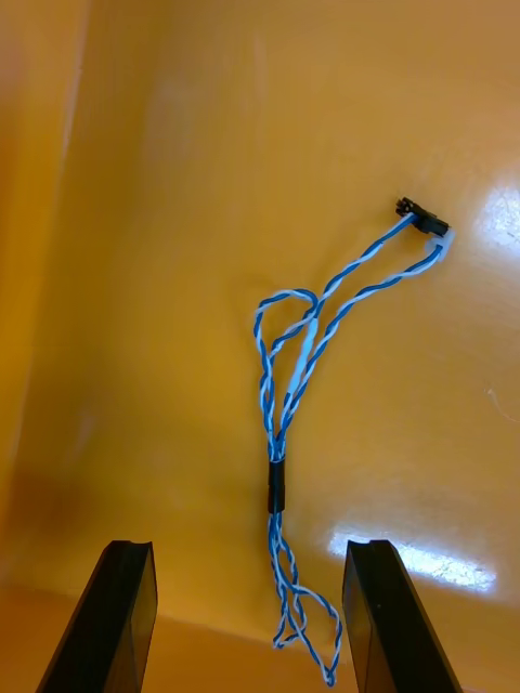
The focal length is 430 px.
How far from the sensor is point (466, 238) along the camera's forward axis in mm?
116

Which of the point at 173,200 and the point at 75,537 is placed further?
the point at 75,537

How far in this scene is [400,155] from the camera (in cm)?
11.1

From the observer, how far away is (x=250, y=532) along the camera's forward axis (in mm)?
148

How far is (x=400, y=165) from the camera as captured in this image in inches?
4.40

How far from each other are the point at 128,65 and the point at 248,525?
0.466 feet

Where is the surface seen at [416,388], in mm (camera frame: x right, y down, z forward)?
(51, 13, 130)

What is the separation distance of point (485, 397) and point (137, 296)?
11.0 centimetres

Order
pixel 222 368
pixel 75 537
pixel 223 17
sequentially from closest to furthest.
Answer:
pixel 223 17, pixel 222 368, pixel 75 537

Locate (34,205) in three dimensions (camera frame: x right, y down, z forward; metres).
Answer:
(-0.056, -0.036, 0.110)

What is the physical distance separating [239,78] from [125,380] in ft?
0.29

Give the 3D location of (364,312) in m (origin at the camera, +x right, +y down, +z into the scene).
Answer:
(0.033, -0.010, 0.123)

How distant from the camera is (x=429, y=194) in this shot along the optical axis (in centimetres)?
11.3

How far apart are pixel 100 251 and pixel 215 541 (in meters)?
0.10

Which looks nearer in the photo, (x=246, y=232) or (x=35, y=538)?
(x=246, y=232)

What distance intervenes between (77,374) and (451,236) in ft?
0.38

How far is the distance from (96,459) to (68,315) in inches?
1.93

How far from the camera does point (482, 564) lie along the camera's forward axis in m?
0.15

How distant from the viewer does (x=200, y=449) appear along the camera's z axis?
139 mm

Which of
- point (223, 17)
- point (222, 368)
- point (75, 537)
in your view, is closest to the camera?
point (223, 17)

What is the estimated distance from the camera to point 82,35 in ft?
0.34

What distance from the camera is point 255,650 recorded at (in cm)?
16.1

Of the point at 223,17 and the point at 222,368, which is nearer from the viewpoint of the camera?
the point at 223,17
